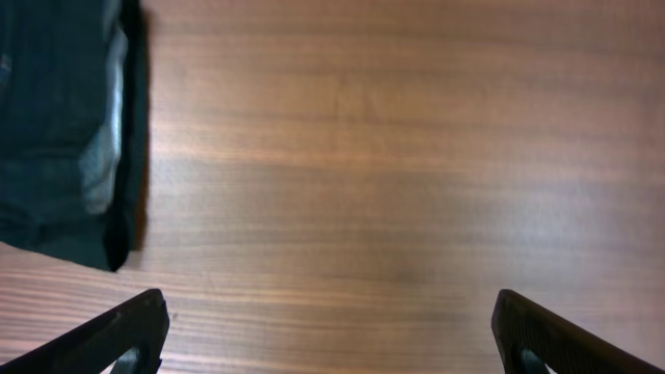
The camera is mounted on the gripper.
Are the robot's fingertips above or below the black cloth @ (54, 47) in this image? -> below
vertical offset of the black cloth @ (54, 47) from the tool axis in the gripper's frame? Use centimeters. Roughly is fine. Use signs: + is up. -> 5
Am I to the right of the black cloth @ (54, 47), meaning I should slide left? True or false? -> true
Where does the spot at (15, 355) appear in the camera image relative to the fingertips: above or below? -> below
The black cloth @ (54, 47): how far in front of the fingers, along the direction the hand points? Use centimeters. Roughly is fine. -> 28
